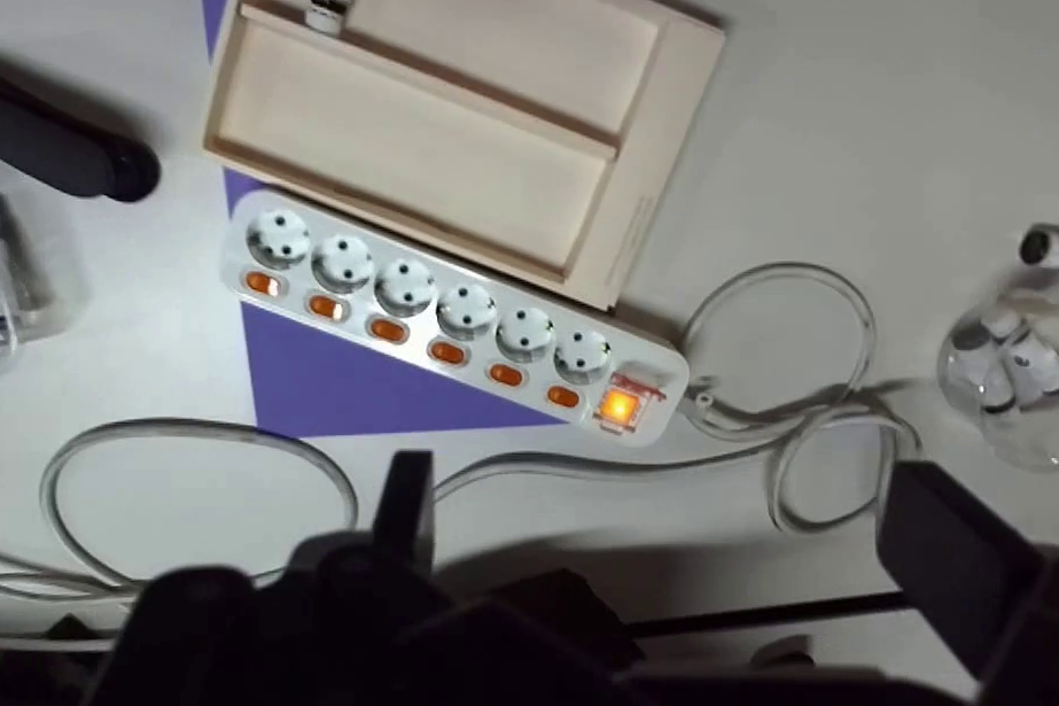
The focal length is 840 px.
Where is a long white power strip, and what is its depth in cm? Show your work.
Pixel: (429, 323)
Opposite edges: (227, 237), (677, 408)
Size in pixels = sqrt((677 - 227)**2 + (408 - 237)**2) = 481 px
Real size ~ 31.5 cm
Depth = focal length * real size / size in pixels = 840 * 31.5 / 481 = 55.0 cm
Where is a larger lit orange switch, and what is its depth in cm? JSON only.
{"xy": [620, 406], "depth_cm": 57.4}
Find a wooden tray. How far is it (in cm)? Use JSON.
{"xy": [410, 147], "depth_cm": 54.8}
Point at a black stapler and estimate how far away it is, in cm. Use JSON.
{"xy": [38, 134], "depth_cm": 50.6}
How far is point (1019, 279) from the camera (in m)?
0.604
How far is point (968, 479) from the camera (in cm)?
65.5
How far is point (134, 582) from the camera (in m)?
0.643
